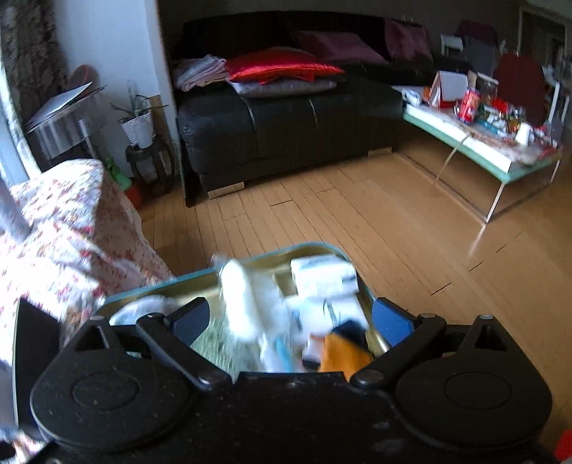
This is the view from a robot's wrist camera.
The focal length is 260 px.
From the camera's viewpoint, is the point at (x=113, y=232) closer in than the point at (x=146, y=228)? Yes or no?
yes
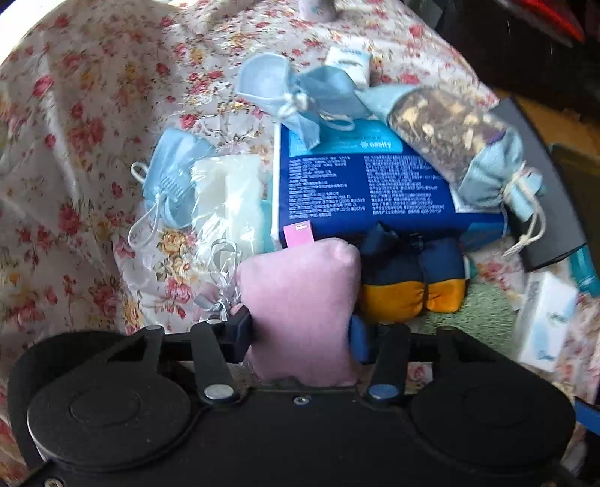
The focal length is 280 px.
From the camera's viewpoint, is the point at (x=450, y=66) closer in than the point at (x=360, y=87)? Yes or no?
no
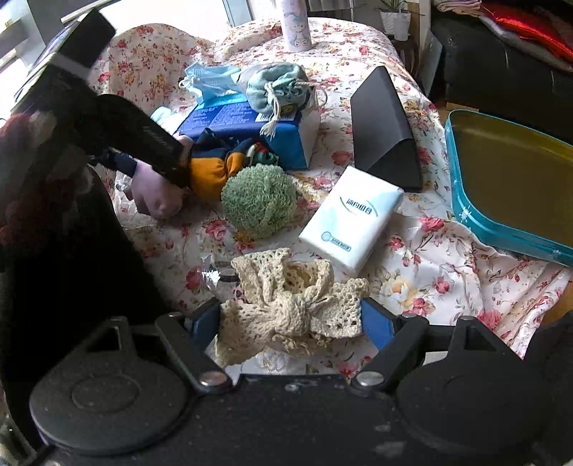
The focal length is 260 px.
From the camera's viewpoint, is the point at (x=414, y=116) closer in than the point at (x=429, y=30)? Yes or no?
yes
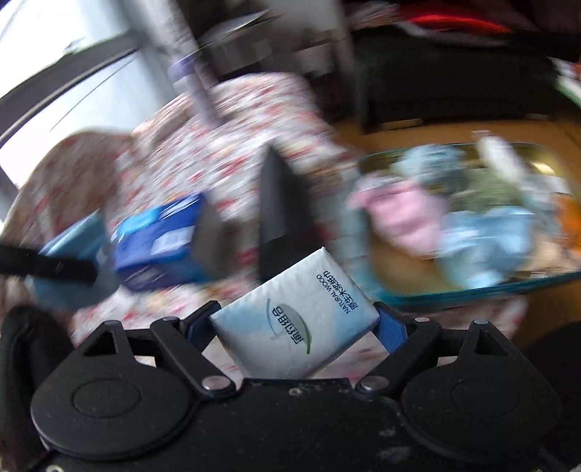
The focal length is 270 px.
From the camera's viewpoint, is the point at (x=380, y=253) closer in than the point at (x=102, y=164)? Yes or no?
yes
